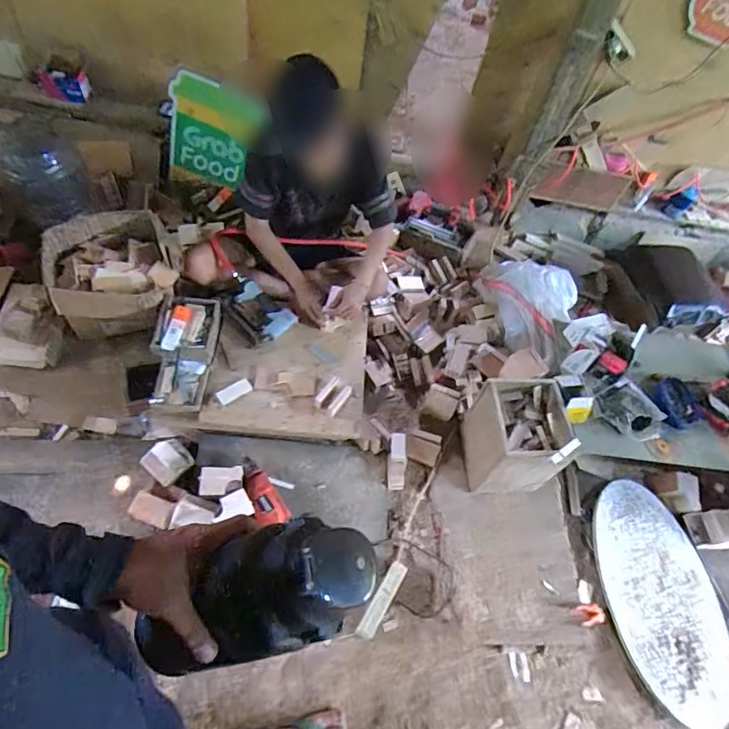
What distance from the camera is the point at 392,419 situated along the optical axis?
1557mm

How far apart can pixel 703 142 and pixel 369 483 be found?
1707 millimetres

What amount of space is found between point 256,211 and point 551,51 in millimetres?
1121

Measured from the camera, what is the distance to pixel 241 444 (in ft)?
4.816

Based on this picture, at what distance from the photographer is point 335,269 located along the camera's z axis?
5.477 ft

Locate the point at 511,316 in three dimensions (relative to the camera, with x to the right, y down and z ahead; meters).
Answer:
(0.504, -0.164, 1.671)

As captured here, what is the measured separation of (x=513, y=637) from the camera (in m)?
1.254

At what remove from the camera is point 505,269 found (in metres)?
1.694

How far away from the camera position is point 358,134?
1.350 meters

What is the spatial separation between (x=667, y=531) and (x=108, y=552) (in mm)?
1548

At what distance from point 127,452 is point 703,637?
5.424 ft

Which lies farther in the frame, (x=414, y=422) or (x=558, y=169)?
(x=558, y=169)

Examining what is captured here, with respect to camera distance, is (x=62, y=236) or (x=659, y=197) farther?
(x=659, y=197)

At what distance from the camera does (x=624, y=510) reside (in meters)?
1.465

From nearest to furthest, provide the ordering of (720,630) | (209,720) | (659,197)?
1. (209,720)
2. (720,630)
3. (659,197)

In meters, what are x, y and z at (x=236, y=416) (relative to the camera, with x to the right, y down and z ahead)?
(-0.349, 0.143, 1.335)

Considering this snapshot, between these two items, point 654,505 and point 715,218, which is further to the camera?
point 715,218

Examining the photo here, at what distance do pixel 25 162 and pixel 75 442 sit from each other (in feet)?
3.447

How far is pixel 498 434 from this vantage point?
4.422 ft

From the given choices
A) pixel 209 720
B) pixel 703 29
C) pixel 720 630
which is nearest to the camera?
pixel 209 720

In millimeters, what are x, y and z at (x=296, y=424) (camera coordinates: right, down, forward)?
(-188, 164, 1340)

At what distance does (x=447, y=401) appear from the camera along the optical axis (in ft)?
5.069

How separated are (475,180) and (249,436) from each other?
1.385 meters
